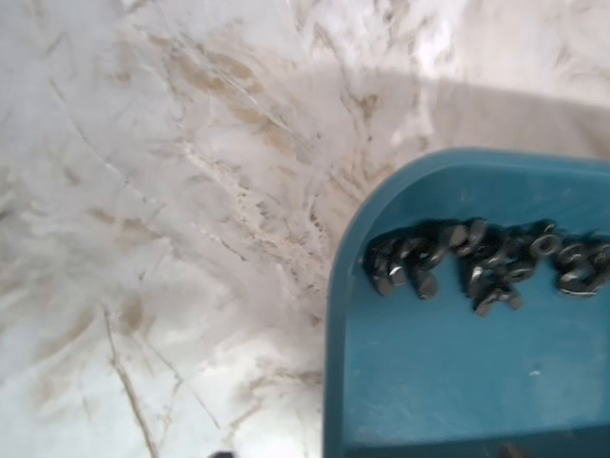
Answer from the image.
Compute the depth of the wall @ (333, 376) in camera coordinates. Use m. The depth is 0.093 m.
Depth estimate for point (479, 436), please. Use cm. I'd estimate 15.1 cm.
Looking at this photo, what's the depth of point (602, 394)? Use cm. Close to 15.8 cm.
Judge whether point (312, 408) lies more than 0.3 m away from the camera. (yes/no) no
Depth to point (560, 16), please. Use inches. Its depth is about 7.6 in.
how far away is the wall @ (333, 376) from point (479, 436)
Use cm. approx 11.4 cm
